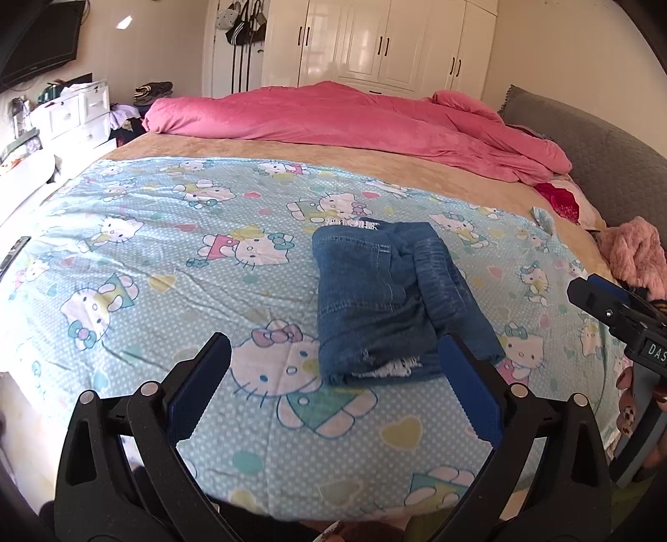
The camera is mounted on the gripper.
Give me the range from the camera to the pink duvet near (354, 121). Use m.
Roughly 0.702 metres from the viewpoint.
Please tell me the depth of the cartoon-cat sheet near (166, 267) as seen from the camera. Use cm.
The depth is 26.7 centimetres.
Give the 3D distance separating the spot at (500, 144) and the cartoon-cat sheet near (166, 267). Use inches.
~48.6 inches
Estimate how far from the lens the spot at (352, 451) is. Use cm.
15.7 centimetres or so.
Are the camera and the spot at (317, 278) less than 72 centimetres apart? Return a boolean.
True
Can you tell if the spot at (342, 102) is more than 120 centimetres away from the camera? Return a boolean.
False
